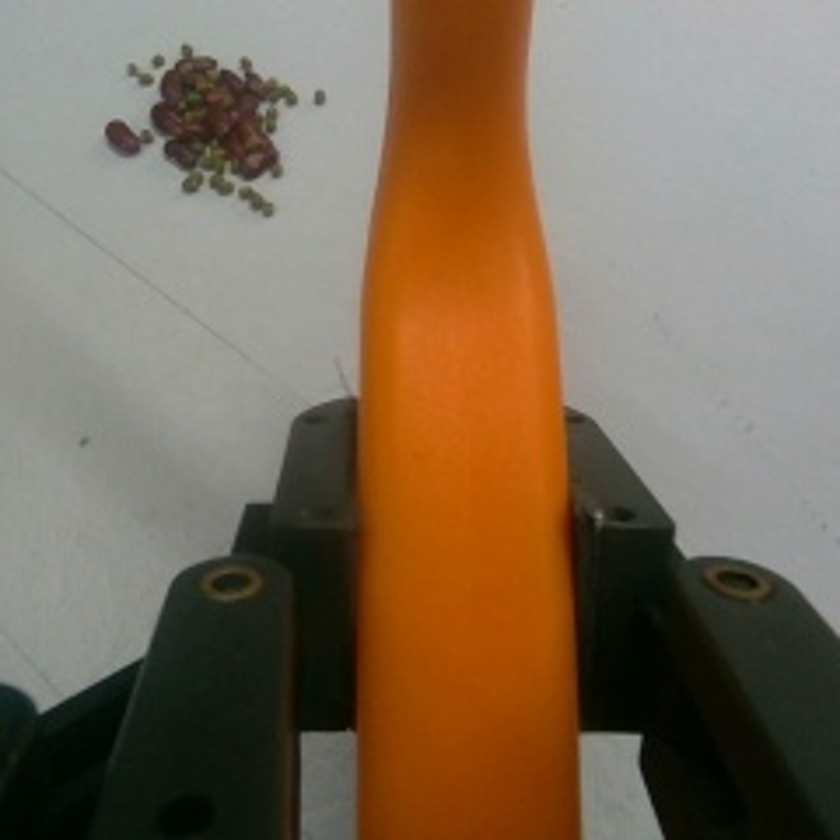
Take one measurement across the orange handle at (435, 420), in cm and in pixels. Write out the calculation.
True size ≈ 2.2 cm
Endpoints: (362, 420), (561, 420)
Size in the image = 561 - 362 = 199 px
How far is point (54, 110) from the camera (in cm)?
27.5
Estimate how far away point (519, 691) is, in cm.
7.2
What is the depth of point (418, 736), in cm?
7.2
